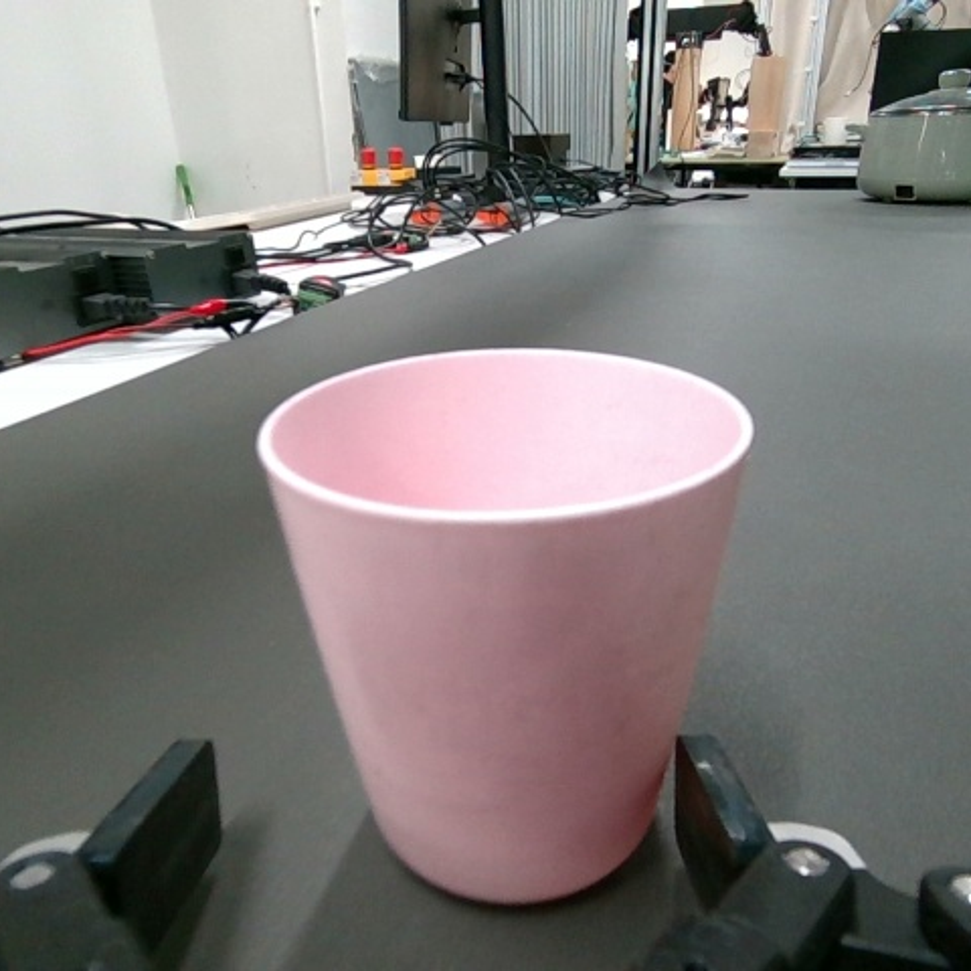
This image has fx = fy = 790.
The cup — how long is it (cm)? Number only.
9.8
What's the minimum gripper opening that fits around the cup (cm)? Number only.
6.3
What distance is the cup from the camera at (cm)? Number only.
9.8
